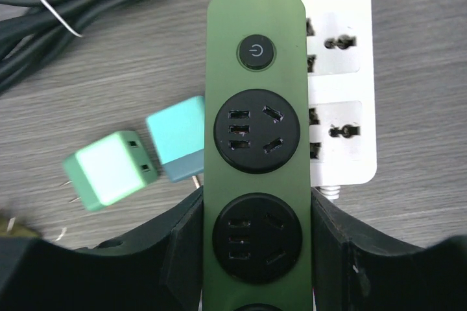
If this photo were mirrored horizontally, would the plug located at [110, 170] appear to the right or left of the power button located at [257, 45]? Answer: right
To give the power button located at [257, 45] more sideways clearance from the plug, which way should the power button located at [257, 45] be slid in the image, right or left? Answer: right
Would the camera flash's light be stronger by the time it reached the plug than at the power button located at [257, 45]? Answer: no
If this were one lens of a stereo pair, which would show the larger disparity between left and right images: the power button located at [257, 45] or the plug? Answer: the power button
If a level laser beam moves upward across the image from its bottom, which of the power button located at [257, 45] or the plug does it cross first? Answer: the plug
